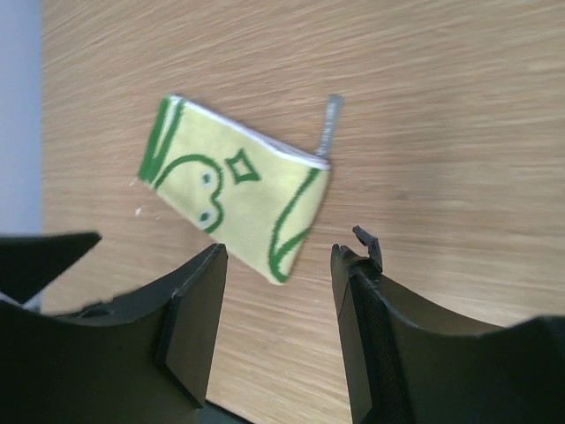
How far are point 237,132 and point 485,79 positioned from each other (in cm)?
21.8

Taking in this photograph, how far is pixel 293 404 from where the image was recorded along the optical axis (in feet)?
1.104

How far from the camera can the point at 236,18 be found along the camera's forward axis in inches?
14.69

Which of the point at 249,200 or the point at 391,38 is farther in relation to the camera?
the point at 249,200

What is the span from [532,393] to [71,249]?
32.4cm

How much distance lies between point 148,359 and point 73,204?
639 mm

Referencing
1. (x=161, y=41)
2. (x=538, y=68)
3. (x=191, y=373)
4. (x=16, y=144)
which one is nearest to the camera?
(x=191, y=373)

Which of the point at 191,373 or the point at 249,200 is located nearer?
the point at 191,373

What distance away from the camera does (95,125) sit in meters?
0.554

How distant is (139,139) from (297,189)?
11.28 inches

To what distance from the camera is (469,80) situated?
24.5 cm

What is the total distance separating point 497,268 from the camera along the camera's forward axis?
0.776 ft

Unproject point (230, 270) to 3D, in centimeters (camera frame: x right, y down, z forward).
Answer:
(-5.9, 6.5, 38.3)

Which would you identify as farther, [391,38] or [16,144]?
[16,144]

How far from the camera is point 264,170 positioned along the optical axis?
333 millimetres

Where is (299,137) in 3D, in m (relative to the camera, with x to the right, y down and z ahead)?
(0.015, -0.070, 0.328)

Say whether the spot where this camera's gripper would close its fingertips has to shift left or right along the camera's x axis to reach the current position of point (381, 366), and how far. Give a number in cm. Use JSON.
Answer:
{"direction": "right", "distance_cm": 2.5}

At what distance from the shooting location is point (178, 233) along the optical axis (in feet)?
1.427

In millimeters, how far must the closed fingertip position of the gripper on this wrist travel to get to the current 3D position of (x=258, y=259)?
190

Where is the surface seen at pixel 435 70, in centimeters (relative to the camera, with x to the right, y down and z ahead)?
(11.4, -10.6, 25.7)

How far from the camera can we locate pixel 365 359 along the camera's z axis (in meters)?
0.093

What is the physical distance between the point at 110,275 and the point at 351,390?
1.686 ft

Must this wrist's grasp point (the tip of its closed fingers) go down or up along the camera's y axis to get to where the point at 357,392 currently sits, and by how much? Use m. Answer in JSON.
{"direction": "down", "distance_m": 0.035}

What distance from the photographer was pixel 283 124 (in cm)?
33.9

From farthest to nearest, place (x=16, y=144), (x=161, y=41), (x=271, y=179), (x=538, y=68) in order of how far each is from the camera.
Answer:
(x=16, y=144) > (x=161, y=41) > (x=271, y=179) > (x=538, y=68)

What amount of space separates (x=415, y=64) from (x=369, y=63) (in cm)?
3.8

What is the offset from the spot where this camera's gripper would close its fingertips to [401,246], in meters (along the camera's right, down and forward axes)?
(0.096, 0.009, 0.125)
